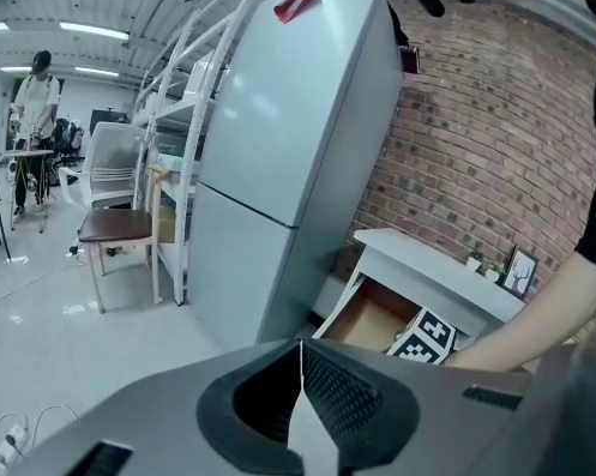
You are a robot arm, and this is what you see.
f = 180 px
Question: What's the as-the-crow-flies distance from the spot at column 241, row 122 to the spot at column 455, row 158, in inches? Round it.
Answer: 36 in

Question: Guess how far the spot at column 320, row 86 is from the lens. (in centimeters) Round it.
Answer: 36 cm

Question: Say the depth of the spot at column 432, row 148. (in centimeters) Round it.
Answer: 71 cm

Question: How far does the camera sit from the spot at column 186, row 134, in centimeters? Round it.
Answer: 146 cm

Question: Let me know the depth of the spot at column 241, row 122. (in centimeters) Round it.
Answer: 51 cm

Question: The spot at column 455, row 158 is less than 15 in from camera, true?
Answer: Nope

